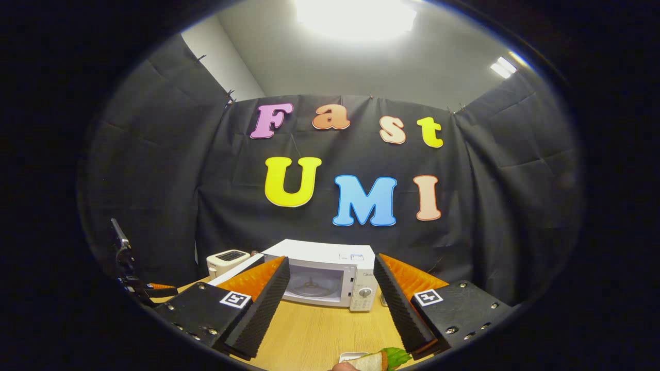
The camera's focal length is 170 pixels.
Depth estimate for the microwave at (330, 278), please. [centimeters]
52.4

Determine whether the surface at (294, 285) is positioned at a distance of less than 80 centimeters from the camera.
yes

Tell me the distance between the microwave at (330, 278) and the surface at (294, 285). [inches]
5.9

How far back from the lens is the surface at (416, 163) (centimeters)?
90.2

